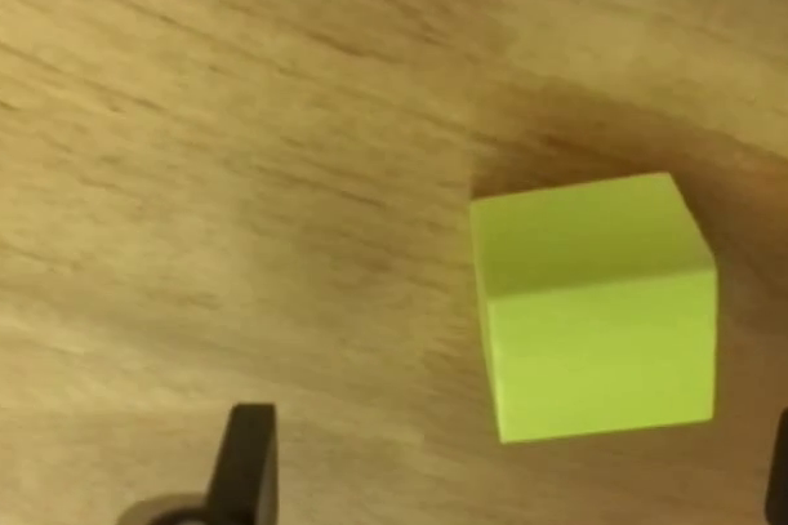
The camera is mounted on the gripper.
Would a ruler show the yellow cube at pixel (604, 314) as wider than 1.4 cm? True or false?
true
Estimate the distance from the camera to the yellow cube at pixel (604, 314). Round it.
14 cm
